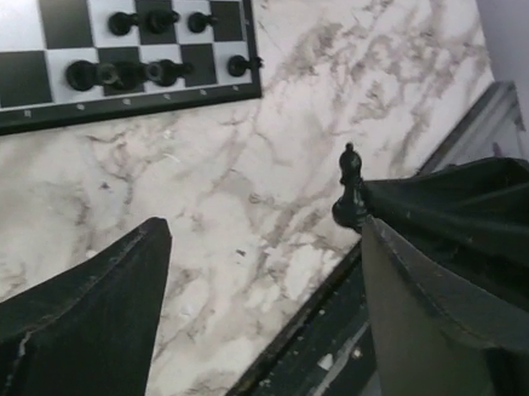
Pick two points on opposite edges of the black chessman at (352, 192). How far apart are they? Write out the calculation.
True span ≈ 3.1 cm
Opposite edges: (348, 226), (358, 155)
Span in the image = √((358 − 348)² + (226 − 155)²) = 72 px
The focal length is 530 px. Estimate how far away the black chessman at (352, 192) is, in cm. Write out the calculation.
Distance = focal length × true span ÷ span in the image = 530 × 3.1 ÷ 72 = 22.8 cm
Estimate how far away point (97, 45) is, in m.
0.334
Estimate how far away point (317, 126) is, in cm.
51.1
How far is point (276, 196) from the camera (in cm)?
47.6
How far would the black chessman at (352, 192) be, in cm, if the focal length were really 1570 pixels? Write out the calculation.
Distance = focal length × true span ÷ span in the image = 1570 × 3.1 ÷ 72 = 67.6 cm
